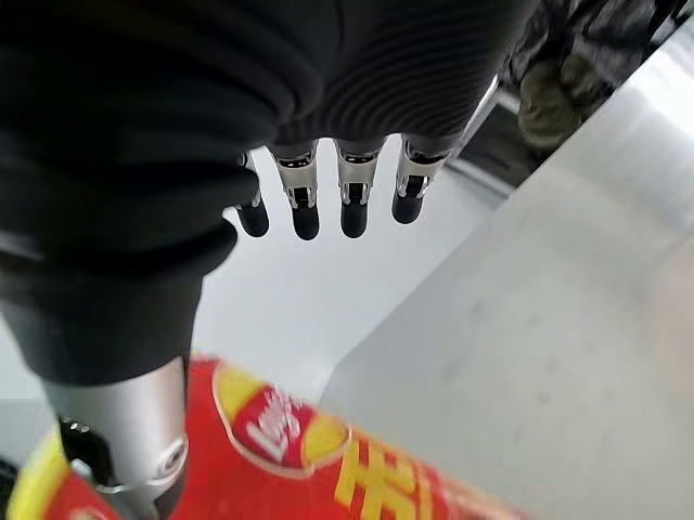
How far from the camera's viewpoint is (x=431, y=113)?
0.265ft

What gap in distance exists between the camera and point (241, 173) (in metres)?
0.061

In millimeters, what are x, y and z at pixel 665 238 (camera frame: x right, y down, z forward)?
(241, -27, 247)

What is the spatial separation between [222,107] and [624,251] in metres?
0.339

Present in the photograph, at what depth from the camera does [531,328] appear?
0.330m

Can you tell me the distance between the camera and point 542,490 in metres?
0.229

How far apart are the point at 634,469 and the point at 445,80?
23.2 centimetres

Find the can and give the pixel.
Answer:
(325,466)

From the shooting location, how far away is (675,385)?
0.621ft

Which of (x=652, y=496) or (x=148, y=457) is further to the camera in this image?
(x=652, y=496)

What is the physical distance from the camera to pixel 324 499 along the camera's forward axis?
101mm

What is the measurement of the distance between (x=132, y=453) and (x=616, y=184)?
428 mm

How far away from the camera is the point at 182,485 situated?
0.262ft

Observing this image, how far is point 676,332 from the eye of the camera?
0.204 meters

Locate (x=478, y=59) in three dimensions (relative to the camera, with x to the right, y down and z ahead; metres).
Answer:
(0.028, -0.042, 0.066)

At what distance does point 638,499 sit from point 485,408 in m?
0.154

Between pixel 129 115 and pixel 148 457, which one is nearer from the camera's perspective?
pixel 129 115

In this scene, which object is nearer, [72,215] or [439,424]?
[72,215]
